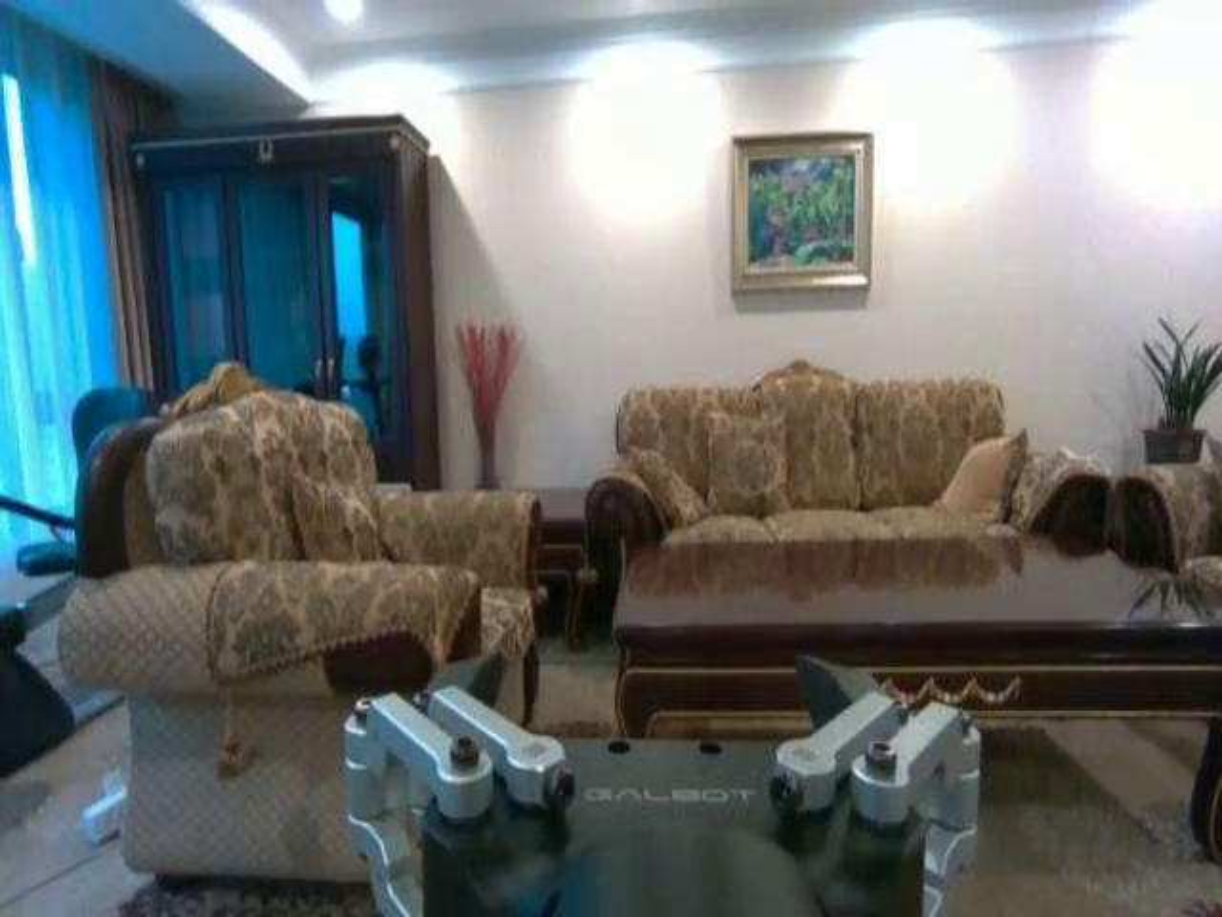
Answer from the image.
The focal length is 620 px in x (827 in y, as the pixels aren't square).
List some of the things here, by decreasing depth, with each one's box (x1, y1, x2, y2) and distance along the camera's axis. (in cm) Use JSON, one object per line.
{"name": "red decorative branch vase", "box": [456, 323, 521, 489], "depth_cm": 362.6}
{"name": "gold framed painting", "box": [733, 134, 873, 292], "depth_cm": 352.9}
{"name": "dark wooden cabinet", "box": [130, 117, 439, 489], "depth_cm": 342.7}
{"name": "brown curtain", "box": [92, 59, 174, 390], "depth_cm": 340.4}
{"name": "beige patterned sofa", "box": [586, 361, 1109, 560], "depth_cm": 329.5}
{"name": "green potted plant", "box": [1142, 317, 1222, 464], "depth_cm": 320.3}
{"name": "beige throw pillow", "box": [708, 411, 790, 518], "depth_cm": 319.4}
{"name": "blue sheer curtain", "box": [0, 8, 116, 554], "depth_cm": 316.1}
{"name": "beige throw pillow", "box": [936, 430, 1027, 520], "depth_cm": 293.1}
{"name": "dark wooden side table", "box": [531, 487, 598, 650], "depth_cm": 292.0}
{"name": "beige throw pillow", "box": [628, 449, 710, 527], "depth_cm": 290.1}
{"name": "dark office chair", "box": [0, 388, 157, 778], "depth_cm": 224.4}
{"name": "beige throw pillow", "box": [292, 474, 382, 562], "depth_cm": 193.5}
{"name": "beige patterned sofa", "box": [59, 392, 540, 881], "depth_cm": 141.6}

